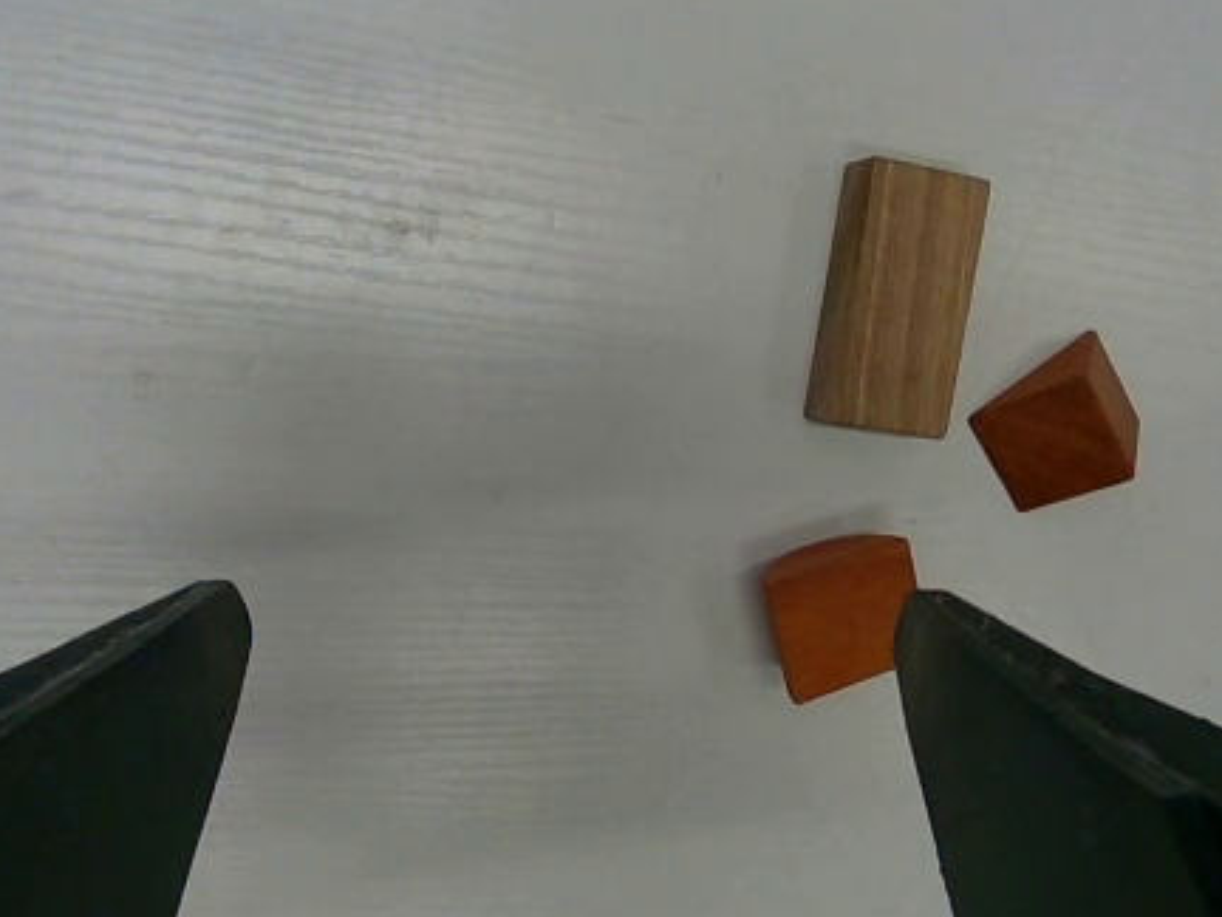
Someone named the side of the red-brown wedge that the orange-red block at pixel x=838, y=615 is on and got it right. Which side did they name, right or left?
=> left
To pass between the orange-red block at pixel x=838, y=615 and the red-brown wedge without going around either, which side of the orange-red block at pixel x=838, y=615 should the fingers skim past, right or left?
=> right
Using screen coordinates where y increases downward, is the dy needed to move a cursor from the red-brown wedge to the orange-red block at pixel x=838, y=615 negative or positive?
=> positive
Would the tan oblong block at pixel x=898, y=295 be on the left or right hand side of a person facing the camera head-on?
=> left
